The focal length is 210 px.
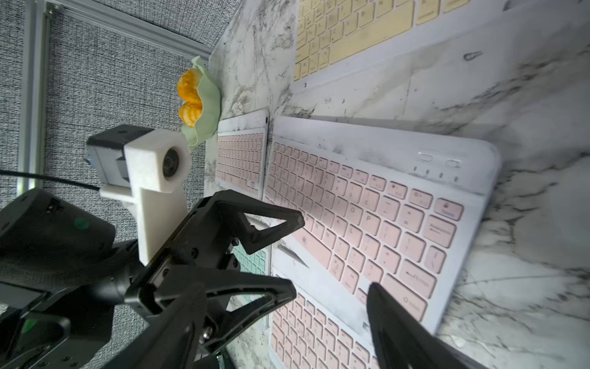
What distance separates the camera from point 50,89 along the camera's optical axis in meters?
0.525

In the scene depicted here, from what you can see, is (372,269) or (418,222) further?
(372,269)

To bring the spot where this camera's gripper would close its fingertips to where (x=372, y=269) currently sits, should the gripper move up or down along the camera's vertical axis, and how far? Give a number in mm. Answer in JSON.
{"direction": "down", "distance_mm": 24}

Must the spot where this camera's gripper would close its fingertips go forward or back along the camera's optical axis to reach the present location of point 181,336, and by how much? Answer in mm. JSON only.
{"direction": "back", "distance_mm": 19}

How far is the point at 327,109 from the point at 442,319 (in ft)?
0.644

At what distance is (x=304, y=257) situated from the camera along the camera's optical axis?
0.839 feet

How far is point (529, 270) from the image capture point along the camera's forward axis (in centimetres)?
10.8

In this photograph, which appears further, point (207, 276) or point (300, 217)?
point (300, 217)

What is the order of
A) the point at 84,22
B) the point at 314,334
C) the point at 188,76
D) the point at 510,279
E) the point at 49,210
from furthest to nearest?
1. the point at 84,22
2. the point at 188,76
3. the point at 314,334
4. the point at 49,210
5. the point at 510,279

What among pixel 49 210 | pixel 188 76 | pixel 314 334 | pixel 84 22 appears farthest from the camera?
pixel 84 22

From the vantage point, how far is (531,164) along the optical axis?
109 millimetres

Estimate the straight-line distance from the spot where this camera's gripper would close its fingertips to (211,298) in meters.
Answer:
0.053

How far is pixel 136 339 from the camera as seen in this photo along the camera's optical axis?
0.207 ft

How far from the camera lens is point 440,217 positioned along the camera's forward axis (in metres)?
0.142

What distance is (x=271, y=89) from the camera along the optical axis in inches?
13.27

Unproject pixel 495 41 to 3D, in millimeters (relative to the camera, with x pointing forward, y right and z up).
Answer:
(121, 123, 75)

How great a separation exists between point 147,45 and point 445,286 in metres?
0.869

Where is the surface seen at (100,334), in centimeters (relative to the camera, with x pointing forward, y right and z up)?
(17.5, -15.9, -12.4)

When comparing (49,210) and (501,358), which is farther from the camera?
(49,210)

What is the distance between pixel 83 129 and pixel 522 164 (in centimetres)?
82.9

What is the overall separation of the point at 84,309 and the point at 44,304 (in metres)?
0.031

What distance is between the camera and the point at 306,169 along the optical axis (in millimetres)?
259

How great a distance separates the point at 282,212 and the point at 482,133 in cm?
14.4

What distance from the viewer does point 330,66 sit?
22.5cm

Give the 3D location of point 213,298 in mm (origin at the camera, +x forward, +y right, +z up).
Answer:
(120, -43, -65)

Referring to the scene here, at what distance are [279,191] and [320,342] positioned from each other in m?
0.178

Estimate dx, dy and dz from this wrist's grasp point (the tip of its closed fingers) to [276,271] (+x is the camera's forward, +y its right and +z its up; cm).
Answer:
(21.0, -1.7, -7.7)
